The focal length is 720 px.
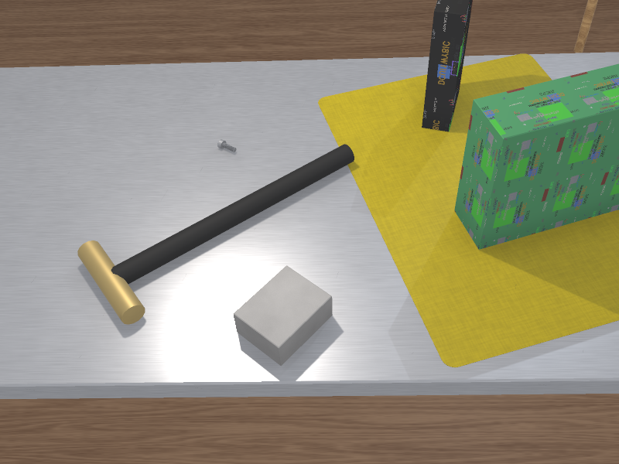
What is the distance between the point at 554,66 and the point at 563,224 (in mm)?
302

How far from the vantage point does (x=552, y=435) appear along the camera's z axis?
144.8 centimetres

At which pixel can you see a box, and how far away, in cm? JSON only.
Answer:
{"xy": [446, 62], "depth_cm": 85.2}

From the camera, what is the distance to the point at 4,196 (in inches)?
34.82

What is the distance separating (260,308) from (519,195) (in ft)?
0.96

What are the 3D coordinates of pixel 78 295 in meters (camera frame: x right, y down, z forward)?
(-0.251, 0.069, 0.782)

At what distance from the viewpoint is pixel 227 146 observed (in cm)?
91.7

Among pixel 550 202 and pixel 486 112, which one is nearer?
pixel 486 112

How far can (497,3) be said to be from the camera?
2470 mm

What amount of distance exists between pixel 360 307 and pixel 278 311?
9.5 centimetres

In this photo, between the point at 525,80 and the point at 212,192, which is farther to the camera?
the point at 525,80

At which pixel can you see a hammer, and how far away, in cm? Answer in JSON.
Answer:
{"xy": [197, 234], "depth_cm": 80.2}

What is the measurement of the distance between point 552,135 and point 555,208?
12.0 cm

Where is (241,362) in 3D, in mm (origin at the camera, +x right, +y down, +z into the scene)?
(-69, 131, 719)

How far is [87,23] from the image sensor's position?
248.4 centimetres

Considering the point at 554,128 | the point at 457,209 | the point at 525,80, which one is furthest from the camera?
the point at 525,80

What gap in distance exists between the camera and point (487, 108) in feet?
2.31

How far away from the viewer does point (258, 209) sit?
2.735 ft

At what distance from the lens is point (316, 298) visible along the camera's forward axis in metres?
0.72
